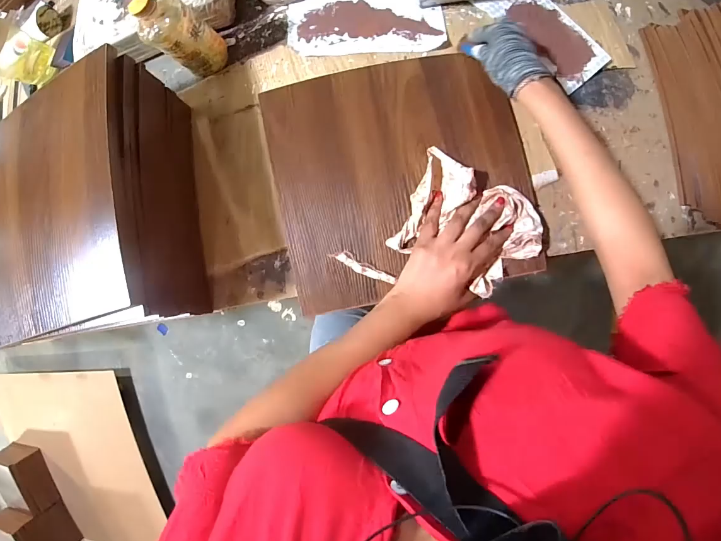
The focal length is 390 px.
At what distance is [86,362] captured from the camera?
1.57 m

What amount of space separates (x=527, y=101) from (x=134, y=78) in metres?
0.45

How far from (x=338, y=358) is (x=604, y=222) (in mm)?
307

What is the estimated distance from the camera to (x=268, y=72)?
0.51 m

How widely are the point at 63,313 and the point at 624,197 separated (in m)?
0.59

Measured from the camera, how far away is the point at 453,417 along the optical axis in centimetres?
20.9

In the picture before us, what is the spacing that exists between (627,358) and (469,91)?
1.279 ft

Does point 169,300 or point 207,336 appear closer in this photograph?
point 169,300

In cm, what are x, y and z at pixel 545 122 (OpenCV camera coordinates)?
(19.6, -15.8, 35.4)

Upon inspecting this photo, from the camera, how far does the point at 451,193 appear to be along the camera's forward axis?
1.536 feet

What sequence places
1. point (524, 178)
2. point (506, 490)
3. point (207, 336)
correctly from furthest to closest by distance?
point (207, 336), point (524, 178), point (506, 490)

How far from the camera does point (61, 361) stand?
1.63 m

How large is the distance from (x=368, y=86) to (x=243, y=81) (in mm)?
189

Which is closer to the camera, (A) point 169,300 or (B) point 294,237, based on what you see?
(A) point 169,300

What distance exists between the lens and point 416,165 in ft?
1.59

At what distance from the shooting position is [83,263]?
32.8cm

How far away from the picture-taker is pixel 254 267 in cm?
51.7

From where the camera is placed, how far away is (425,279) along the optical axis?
45.0 cm

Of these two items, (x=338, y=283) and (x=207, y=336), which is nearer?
(x=338, y=283)

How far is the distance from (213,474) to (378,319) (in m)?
0.24

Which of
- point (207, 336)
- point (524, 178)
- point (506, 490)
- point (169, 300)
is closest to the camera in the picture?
point (506, 490)

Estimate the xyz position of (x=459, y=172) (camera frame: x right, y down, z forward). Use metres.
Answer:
(0.122, -0.122, 0.459)

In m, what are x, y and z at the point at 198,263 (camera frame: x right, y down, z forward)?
(-0.221, -0.012, 0.499)
